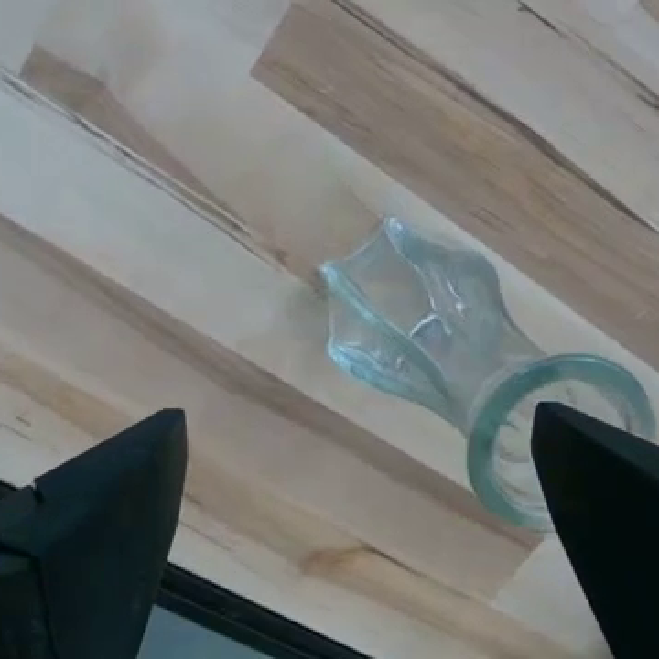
Q1. Left or right: which way must the jaws travel to line up with the teal vase? Format: JSON
A1. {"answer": "right"}

Q2. In the direction the gripper is pointing, how far off is the teal vase? Report lengths in mm. Format: JSON
A2. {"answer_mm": 127}

